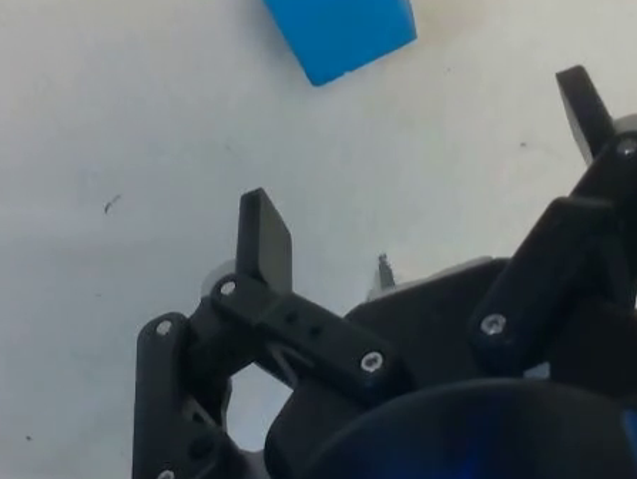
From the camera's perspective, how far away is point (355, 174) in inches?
18.52

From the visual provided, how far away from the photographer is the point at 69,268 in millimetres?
510

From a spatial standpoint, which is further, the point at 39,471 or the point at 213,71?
the point at 39,471

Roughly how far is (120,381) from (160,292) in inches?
3.31

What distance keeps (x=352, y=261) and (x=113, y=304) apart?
14.9 cm

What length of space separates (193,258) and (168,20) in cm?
14.4

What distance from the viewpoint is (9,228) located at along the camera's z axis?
19.44 inches

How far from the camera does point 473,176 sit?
471 mm

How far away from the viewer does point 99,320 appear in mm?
534

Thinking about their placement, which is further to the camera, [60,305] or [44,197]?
[60,305]

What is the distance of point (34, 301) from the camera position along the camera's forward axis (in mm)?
525

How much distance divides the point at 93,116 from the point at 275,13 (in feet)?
0.443

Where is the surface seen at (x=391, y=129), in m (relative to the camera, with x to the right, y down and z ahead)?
(0.038, -0.058, 0.454)

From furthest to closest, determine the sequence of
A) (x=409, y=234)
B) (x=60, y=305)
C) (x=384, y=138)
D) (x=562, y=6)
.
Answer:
(x=60, y=305)
(x=409, y=234)
(x=384, y=138)
(x=562, y=6)

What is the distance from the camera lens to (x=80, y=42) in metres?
0.427

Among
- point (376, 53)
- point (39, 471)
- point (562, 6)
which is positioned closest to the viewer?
point (376, 53)

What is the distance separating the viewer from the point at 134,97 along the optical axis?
1.458 feet

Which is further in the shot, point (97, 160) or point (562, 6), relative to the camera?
point (97, 160)

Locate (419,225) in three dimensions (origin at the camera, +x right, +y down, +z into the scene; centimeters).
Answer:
(5.7, -0.8, 49.0)

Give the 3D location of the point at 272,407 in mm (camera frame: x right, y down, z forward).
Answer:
(-30, 112, 574)

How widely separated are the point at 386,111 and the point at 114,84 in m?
0.139

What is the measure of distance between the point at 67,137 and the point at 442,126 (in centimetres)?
19.6

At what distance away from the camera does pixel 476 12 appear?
41.8 centimetres
